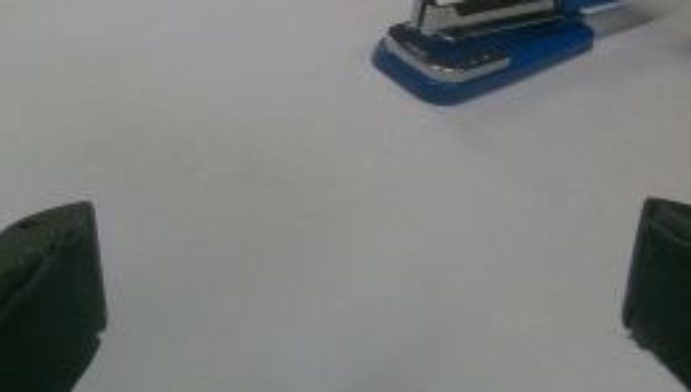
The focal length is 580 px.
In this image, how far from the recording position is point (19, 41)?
0.904 ft

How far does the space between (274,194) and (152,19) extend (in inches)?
6.09

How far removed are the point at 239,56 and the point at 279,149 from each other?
79mm

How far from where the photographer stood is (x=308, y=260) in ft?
0.639

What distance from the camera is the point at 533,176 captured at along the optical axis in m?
0.246

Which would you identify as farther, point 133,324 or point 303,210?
point 303,210

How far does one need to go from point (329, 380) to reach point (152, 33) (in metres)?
0.217

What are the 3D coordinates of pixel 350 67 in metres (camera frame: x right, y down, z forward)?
(0.002, -0.066, 0.294)

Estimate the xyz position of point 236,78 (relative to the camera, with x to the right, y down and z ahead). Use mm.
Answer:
(-53, -57, 274)

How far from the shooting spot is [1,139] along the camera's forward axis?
8.64 inches

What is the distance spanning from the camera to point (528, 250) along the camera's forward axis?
21.3cm

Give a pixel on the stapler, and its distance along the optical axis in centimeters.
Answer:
(522, 19), 30.6 centimeters

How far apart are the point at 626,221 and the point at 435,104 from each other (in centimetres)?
9.7

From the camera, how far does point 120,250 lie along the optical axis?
0.187 meters

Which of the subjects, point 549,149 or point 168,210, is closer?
point 168,210

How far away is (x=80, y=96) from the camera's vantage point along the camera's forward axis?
0.247 metres

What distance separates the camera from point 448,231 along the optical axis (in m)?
0.214

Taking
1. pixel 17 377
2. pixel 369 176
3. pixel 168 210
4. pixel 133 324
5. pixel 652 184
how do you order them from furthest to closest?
1. pixel 652 184
2. pixel 369 176
3. pixel 168 210
4. pixel 133 324
5. pixel 17 377
